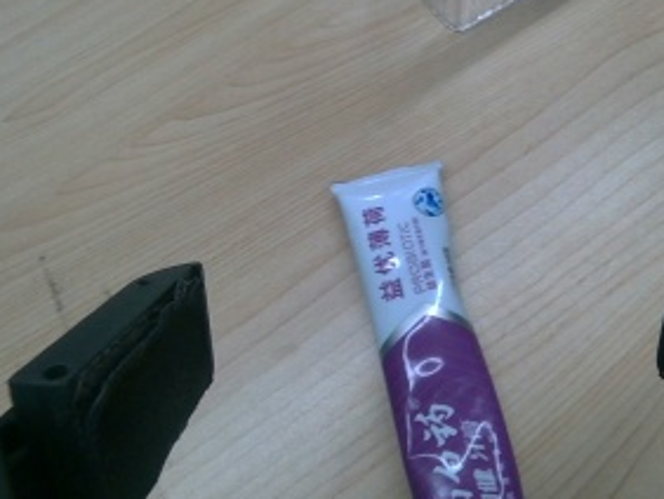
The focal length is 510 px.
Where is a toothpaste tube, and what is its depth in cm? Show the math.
Position in the image: (460, 460)
Edges: (384, 372), (480, 347)
Size in pixels = sqrt((480 - 384)^2 + (372 - 347)^2) = 99 px
Actual size ≈ 3.4 cm
Depth = focal length * actual size / size in pixels = 510 * 3.4 / 99 = 17.5 cm
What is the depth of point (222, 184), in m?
0.23
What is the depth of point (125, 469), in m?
0.07
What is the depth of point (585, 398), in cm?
18.1
